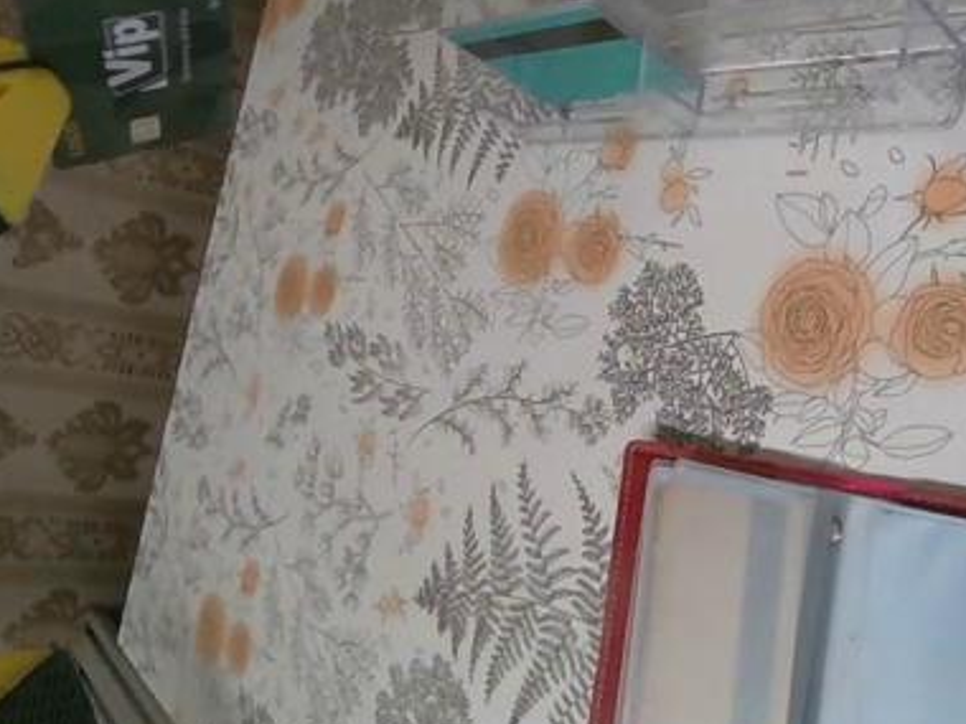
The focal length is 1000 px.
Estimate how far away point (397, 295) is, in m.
0.481
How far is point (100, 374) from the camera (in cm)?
71.5
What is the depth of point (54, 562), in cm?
71.4
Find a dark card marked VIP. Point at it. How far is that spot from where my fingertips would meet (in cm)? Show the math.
Where the fingertips would meet: at (581, 689), depth ~ 9.3 cm
Dark card marked VIP: at (130, 44), depth ~ 26.5 cm
Ahead = object depth - fingertip depth = 26.5 - 9.3 = 17.2 cm
Right of the fingertips ~ -11.9 cm
Down from the fingertips ~ -10.7 cm
Total distance = sqrt(ahead**2 + right**2 + down**2) = sqrt(17.2**2 + (-11.9)**2 + (-10.7)**2) = 23.5 cm
